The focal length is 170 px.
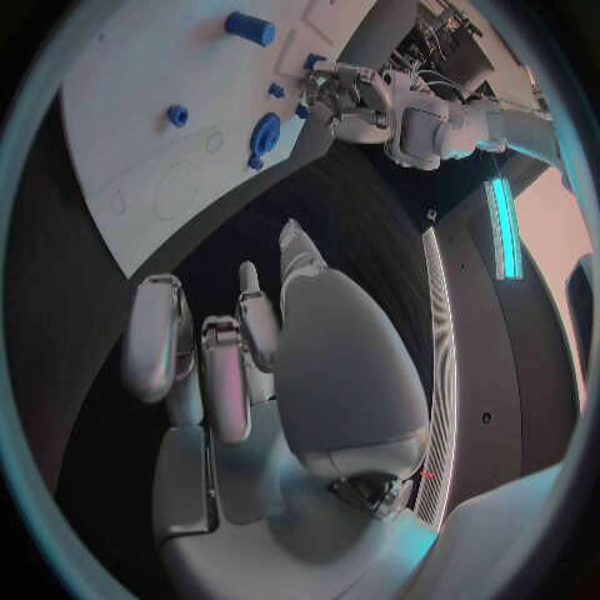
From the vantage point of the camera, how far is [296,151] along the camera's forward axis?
0.396 metres

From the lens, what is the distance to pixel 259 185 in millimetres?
357

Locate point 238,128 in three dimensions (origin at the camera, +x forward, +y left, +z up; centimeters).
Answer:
(16.4, 7.3, 17.5)

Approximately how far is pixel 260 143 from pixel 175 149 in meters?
0.141

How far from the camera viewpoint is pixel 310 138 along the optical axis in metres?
0.402

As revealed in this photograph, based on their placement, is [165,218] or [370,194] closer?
[165,218]

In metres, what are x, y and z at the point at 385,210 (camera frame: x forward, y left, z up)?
(1.549, -0.964, 0.764)

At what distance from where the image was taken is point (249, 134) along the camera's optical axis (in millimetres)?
191

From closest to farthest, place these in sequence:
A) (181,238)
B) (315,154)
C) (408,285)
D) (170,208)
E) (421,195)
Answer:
1. (170,208)
2. (181,238)
3. (315,154)
4. (408,285)
5. (421,195)

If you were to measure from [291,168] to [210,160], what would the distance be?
14.17 inches

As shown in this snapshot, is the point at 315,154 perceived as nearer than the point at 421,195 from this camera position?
Yes

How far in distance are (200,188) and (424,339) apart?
1.533 metres

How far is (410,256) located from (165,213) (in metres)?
1.933

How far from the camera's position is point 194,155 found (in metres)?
0.137

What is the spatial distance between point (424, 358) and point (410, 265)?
2.448 ft

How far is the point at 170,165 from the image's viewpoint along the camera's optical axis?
0.118m

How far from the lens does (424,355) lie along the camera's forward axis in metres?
1.037

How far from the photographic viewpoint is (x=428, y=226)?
2145 mm

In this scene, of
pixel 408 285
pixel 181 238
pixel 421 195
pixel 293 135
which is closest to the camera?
pixel 181 238

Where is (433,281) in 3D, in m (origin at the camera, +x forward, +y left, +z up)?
(1.589, -1.626, 0.171)

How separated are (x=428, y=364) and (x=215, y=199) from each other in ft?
4.981

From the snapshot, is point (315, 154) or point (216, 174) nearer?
point (216, 174)

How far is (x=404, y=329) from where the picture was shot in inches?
38.42
